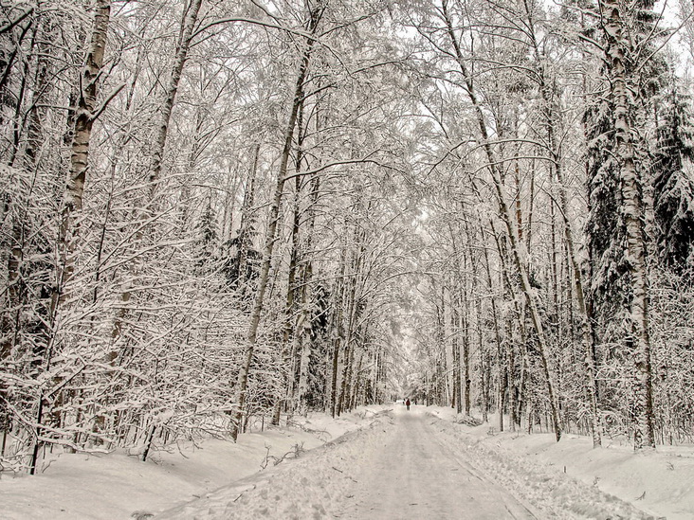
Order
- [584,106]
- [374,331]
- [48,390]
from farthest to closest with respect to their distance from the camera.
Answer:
[374,331] → [584,106] → [48,390]

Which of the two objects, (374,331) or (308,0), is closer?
(308,0)

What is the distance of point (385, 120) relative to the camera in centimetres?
1272

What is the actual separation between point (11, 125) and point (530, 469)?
35.5ft

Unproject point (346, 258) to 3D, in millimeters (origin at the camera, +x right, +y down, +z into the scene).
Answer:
(71, -111, 24080)

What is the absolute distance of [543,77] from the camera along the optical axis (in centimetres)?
1111

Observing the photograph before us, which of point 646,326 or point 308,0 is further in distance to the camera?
point 308,0

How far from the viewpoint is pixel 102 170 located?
23.9 feet

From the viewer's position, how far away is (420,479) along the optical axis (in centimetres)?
796

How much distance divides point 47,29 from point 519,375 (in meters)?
19.3

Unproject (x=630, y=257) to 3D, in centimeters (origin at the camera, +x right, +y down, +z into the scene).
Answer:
(581, -6, 802)

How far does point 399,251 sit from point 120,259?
22.4 metres

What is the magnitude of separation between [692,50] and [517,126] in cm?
843

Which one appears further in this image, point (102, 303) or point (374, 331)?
point (374, 331)

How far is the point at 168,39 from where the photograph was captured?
32.0 ft

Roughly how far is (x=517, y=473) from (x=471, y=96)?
10.4 meters

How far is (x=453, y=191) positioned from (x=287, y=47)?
7.27 metres

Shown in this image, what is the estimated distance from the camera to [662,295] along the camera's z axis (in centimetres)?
1066

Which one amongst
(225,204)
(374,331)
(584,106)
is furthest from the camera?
(374,331)

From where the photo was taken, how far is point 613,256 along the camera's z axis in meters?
14.0

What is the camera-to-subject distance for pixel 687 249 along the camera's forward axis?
43.7ft

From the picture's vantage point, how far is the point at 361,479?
796 centimetres

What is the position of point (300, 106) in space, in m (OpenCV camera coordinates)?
(-1.34, -4.59, 12.78)
